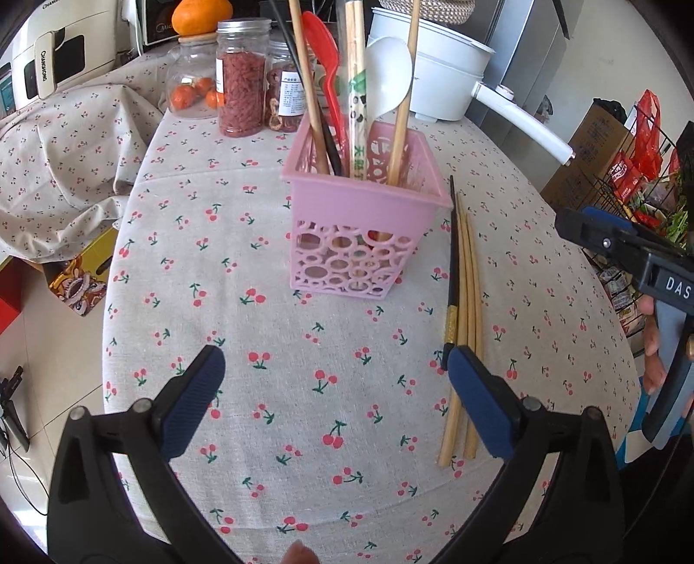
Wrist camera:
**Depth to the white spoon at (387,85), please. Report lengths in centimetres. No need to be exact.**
13

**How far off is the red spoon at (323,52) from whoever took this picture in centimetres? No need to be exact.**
11

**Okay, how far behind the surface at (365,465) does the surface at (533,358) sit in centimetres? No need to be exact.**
5

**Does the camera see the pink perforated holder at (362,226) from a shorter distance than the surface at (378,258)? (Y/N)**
Y

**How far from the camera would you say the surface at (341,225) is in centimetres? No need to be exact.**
13

